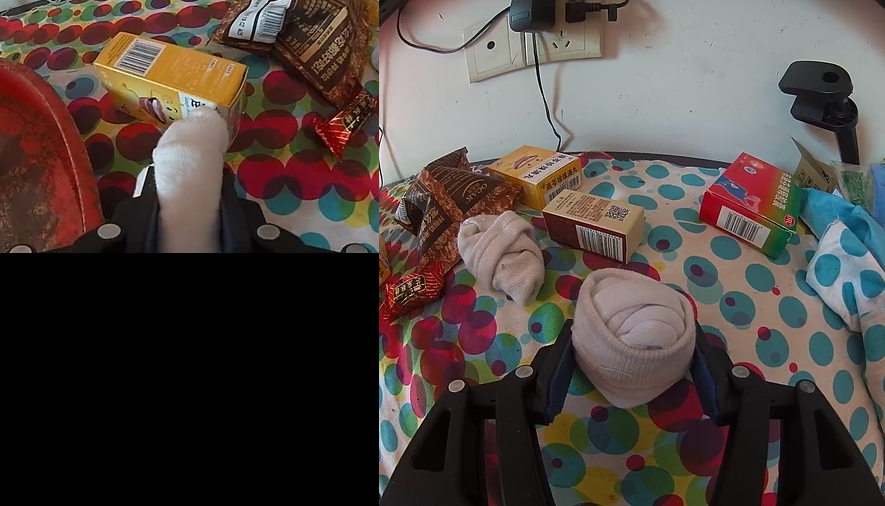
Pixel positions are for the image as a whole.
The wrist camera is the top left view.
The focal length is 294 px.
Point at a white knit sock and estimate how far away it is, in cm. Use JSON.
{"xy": [189, 173], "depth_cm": 9.7}
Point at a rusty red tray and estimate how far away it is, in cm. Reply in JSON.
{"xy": [59, 110], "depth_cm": 16.6}
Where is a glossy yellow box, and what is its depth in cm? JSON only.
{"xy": [173, 77], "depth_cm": 15.9}
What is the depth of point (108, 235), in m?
0.073
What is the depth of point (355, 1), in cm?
20.4
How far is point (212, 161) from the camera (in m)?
0.103
